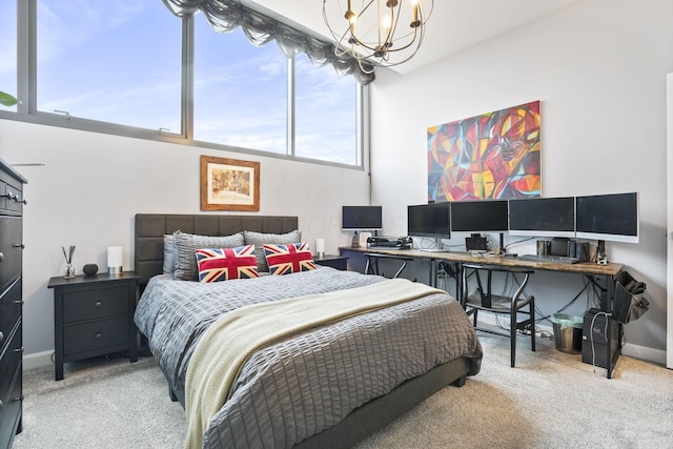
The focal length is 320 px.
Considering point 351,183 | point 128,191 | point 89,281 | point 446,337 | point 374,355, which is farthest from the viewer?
point 351,183

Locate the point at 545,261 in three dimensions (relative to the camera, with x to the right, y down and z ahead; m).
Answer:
(1.88, 0.33, 2.87)

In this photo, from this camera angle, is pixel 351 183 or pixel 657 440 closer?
pixel 657 440

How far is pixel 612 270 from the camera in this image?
2.41 metres

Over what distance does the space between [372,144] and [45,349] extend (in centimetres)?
441

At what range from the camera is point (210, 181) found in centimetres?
342

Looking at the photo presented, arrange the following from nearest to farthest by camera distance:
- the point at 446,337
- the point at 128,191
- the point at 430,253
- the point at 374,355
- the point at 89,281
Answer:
the point at 374,355, the point at 446,337, the point at 89,281, the point at 128,191, the point at 430,253

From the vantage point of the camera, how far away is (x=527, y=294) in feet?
10.7

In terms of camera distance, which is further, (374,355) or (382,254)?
(382,254)

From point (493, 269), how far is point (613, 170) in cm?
142

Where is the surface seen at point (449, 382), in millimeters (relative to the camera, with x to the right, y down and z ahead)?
(716, 999, 2018)

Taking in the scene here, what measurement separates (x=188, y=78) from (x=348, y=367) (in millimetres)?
3267

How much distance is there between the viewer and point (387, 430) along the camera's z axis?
1715 millimetres

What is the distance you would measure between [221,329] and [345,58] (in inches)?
160

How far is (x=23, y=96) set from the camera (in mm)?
2486

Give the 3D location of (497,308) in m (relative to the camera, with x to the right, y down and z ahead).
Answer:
(1.33, 0.69, 2.63)

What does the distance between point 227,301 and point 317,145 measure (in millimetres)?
3081

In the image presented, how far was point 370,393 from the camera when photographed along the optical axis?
1.47 m

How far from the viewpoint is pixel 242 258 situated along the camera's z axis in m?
2.82

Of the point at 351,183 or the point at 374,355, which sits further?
the point at 351,183

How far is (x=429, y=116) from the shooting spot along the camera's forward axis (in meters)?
4.21

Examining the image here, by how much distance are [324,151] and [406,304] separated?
314 centimetres

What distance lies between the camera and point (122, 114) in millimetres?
2947
